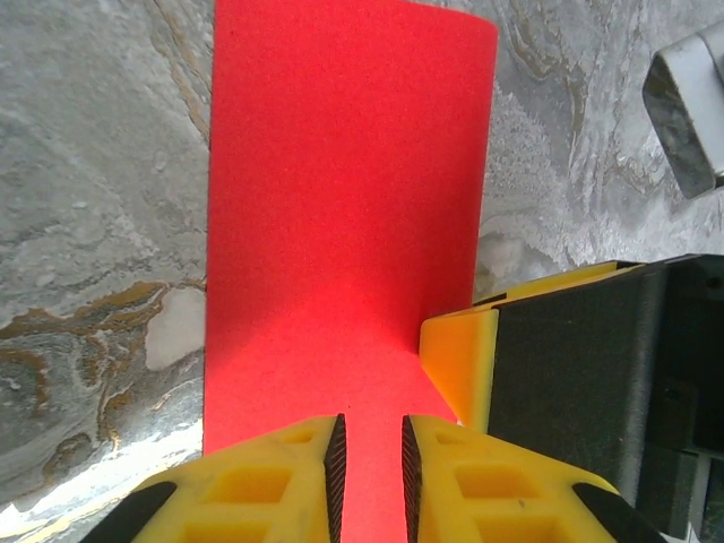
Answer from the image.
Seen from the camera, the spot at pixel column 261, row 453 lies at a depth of seven centimetres.
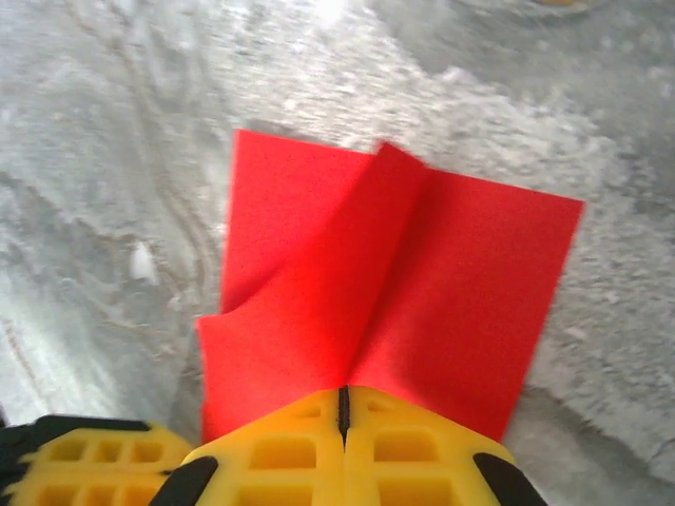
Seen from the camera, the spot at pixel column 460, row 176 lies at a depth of nine centimetres.
